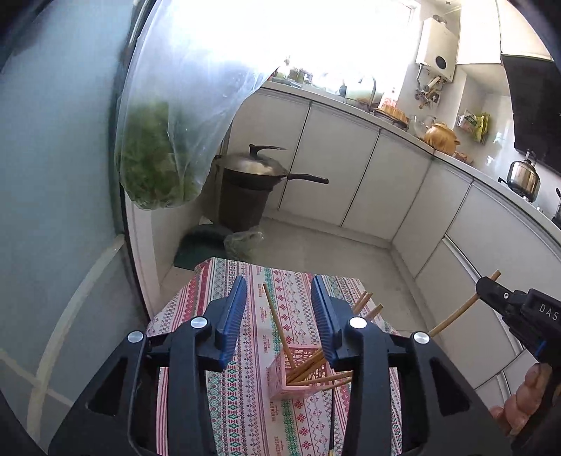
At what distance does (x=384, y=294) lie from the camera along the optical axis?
1.008 metres

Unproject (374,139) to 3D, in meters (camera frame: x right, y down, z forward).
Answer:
(0.507, -0.487, 1.015)

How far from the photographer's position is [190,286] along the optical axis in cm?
47.3

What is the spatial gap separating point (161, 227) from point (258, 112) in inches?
28.88

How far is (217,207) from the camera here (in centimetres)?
105.2

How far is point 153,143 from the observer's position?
14.3 centimetres

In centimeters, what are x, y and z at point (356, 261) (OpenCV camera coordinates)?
(44.2, 18.8, 119.9)

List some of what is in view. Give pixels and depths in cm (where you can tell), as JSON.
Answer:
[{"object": "black chopstick", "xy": [331, 435]}, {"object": "patterned tablecloth", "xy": [242, 403], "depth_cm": 27.0}, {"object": "pink basket", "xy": [302, 375], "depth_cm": 28.5}, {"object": "dark bin", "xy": [251, 182], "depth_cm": 87.3}]

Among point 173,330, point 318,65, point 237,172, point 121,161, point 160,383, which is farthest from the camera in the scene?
point 318,65

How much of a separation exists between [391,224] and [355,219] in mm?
269

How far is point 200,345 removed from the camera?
69 mm

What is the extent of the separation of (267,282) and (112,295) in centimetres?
36.3

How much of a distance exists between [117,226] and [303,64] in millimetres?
1670

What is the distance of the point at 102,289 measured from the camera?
218 mm

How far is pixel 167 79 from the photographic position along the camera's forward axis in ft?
0.380

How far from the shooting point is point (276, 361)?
30.0cm

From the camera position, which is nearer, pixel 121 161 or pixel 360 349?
pixel 360 349

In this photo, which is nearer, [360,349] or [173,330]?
[360,349]
